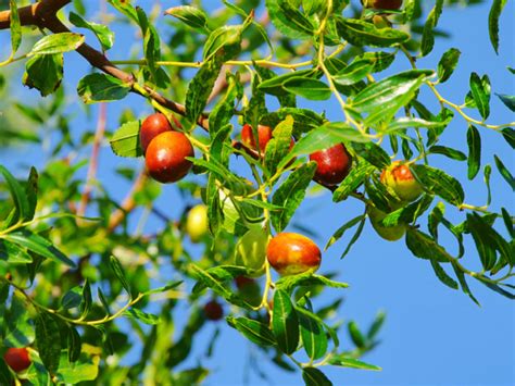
**Question:** What's the grasp width for the ripening fruit at [168, 157]? Reply in plain English.
**Answer:** I'd estimate 2 cm.

